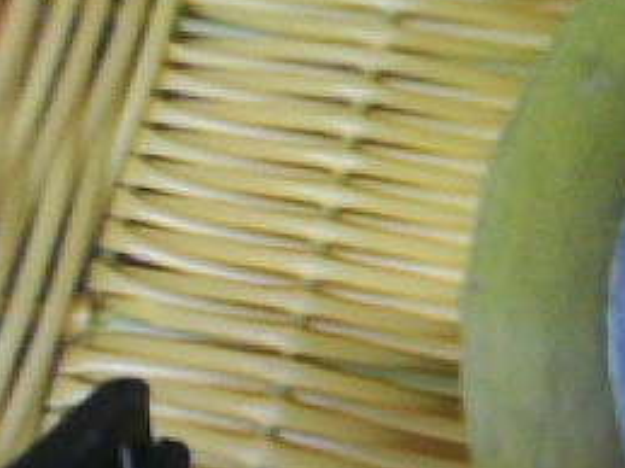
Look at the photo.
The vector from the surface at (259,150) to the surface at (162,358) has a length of 33 millimetres.
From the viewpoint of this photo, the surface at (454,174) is 173 millimetres away.
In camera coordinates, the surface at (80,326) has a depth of 179 millimetres.
